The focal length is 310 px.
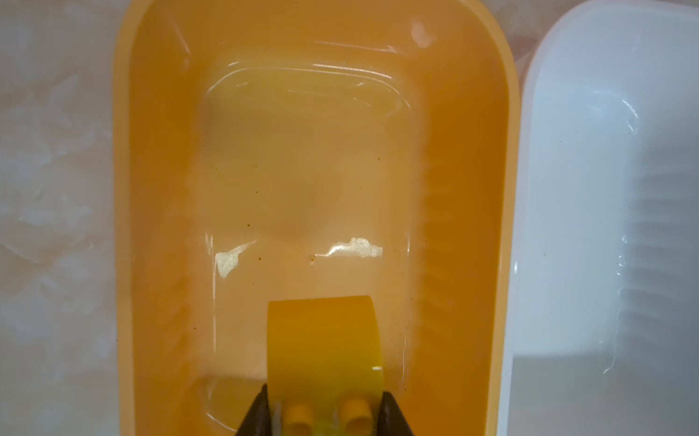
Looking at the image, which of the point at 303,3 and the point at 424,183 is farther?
the point at 424,183

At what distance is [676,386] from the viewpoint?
8.65 inches

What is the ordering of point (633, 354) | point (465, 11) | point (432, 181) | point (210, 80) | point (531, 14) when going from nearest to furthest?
point (465, 11) → point (210, 80) → point (432, 181) → point (531, 14) → point (633, 354)

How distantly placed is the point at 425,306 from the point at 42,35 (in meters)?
0.255

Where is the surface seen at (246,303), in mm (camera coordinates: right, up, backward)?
(-62, -48, -182)

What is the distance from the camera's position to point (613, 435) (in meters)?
0.221

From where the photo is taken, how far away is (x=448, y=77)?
16.8cm

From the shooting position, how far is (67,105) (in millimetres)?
156

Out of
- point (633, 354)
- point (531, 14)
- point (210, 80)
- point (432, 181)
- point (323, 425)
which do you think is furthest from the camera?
point (633, 354)

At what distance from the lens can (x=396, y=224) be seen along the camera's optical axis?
0.661ft

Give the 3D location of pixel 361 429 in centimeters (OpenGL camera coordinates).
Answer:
(0.3, -5.3, -8.2)

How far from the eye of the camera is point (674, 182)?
0.226m

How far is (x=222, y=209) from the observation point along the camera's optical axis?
0.175 metres

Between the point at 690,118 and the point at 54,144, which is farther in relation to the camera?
the point at 690,118

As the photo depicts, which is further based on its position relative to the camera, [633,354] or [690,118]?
[633,354]

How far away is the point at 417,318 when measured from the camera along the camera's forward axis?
0.672ft

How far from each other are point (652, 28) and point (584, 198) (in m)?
0.100

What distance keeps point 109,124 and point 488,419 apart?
0.240 metres

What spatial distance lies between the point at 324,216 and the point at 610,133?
21.0cm

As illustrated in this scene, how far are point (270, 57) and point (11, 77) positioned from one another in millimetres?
133

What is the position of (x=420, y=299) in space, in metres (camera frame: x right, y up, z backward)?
(0.044, -0.049, -0.203)

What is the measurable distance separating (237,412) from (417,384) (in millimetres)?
114

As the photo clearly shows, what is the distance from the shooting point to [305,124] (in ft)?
0.604
